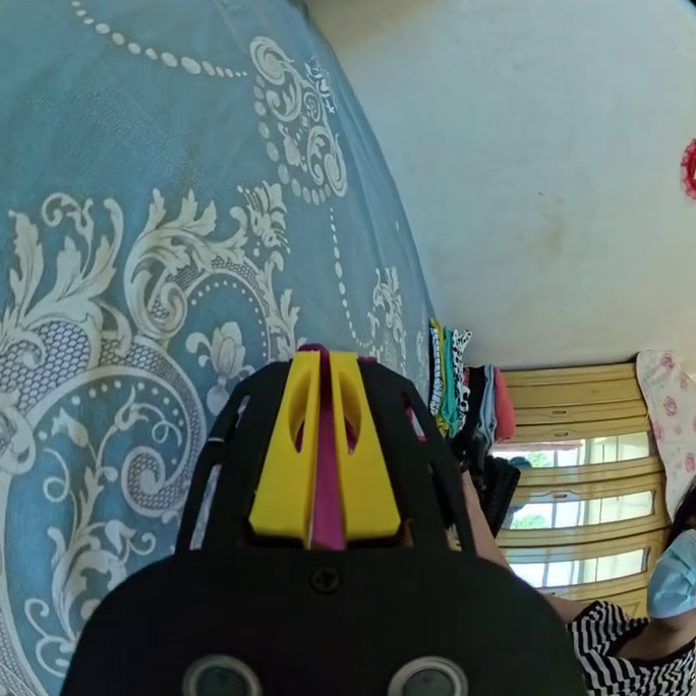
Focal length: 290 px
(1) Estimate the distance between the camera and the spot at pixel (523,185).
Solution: about 60.4 centimetres
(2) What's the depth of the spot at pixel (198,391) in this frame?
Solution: about 14.2 centimetres
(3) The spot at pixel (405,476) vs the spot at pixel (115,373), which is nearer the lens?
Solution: the spot at pixel (405,476)
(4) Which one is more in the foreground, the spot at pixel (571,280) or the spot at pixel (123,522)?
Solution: the spot at pixel (123,522)
